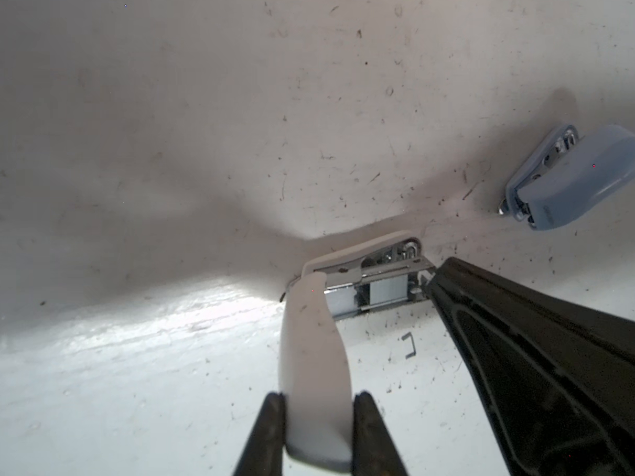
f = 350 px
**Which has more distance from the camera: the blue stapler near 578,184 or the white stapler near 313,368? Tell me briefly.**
The farther one is the blue stapler.

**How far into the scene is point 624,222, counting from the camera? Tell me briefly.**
Roughly 24.3 cm.

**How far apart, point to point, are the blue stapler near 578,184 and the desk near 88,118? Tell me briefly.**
roughly 19.7 cm

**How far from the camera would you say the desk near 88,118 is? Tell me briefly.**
Estimated at 10.3 cm.

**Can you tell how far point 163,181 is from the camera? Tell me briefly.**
Estimated at 11.6 cm.

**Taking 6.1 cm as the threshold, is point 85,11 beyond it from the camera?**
yes

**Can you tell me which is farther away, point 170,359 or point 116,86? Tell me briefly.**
Point 170,359 is farther.

